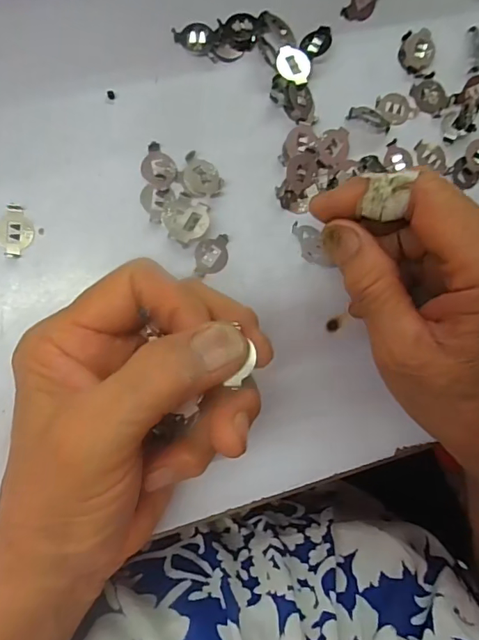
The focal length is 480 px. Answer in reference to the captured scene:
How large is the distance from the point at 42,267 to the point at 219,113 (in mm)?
112

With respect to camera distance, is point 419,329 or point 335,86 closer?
point 419,329

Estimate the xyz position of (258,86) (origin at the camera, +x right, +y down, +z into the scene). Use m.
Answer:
(0.009, -0.115, 0.240)

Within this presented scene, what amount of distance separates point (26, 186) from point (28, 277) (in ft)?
0.135

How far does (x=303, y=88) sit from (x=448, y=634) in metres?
0.265

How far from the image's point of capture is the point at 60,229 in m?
0.224

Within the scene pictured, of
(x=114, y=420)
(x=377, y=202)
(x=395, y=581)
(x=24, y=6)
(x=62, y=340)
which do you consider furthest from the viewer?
(x=395, y=581)

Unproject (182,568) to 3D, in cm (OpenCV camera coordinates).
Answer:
(-3.0, 13.0, 25.3)

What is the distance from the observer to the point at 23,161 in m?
0.220

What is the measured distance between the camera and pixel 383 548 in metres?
0.266

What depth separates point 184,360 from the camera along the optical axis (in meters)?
0.152

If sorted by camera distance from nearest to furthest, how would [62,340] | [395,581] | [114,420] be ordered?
1. [114,420]
2. [62,340]
3. [395,581]

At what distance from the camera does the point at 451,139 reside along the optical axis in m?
0.254

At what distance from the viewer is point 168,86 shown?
0.232 meters

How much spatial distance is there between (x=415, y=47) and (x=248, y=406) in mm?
208

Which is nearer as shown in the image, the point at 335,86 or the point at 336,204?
the point at 336,204

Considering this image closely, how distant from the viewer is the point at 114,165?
0.746 feet

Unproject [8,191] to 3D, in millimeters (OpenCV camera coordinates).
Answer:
(-104, -58, 218)

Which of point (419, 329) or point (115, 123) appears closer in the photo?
point (419, 329)

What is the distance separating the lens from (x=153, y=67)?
0.758ft

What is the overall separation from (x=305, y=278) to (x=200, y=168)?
74 millimetres

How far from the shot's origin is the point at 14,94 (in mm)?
221

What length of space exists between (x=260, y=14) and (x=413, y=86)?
0.286 feet
